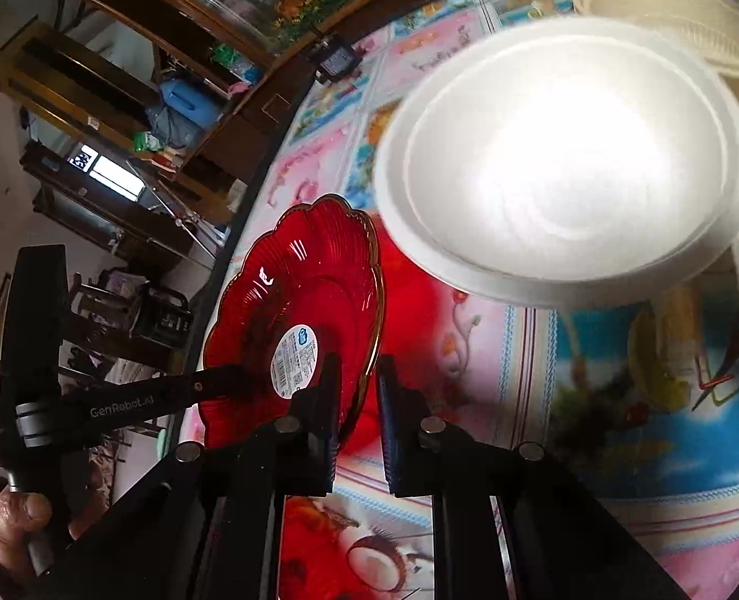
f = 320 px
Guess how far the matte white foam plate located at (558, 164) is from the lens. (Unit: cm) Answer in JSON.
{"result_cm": 13.1}
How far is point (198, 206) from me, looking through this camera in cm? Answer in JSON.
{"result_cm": 196.6}
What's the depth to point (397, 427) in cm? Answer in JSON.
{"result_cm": 8.1}
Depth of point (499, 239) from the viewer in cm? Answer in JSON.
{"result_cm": 13.9}
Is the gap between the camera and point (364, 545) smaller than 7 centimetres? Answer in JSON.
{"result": false}
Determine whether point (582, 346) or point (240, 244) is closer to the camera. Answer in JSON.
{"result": "point (582, 346)"}
